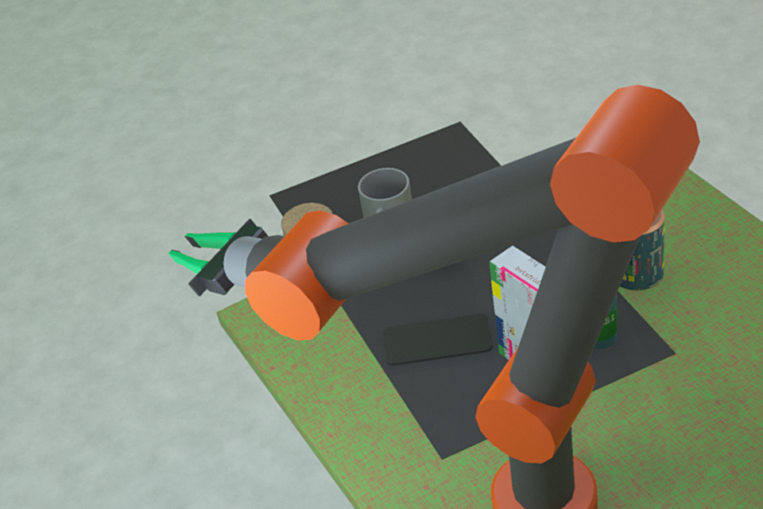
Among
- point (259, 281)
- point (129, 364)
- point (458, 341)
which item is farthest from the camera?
point (129, 364)

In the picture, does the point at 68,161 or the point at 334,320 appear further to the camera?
the point at 68,161

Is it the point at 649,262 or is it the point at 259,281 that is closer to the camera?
the point at 259,281

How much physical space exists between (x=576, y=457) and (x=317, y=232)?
0.443 m

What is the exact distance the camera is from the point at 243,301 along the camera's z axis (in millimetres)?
1855

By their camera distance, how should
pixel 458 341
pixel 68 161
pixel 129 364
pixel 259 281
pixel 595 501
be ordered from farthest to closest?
pixel 68 161 → pixel 129 364 → pixel 458 341 → pixel 595 501 → pixel 259 281

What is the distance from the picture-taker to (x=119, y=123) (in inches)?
140.51

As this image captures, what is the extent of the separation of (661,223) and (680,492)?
375mm

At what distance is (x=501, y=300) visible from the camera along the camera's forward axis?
1.626m

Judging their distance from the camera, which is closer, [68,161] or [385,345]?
[385,345]

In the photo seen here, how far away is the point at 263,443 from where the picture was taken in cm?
262.3

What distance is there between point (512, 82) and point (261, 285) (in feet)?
7.379

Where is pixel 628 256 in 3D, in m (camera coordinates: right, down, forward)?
(0.224, 0.002, 1.161)

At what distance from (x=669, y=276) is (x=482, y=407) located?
1.712 ft

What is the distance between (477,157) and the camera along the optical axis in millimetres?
2031

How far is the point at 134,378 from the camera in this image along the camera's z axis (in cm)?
281.4

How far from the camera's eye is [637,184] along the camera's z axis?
1.043 m

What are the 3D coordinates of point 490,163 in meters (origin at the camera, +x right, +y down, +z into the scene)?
(0.172, -0.143, 2.014)

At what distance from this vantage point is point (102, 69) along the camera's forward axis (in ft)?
12.453

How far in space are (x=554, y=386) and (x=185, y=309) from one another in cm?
176.8

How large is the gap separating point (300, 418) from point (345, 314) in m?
0.195

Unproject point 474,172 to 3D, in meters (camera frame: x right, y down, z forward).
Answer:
(0.146, -0.127, 2.002)

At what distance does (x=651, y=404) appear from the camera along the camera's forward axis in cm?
160.8
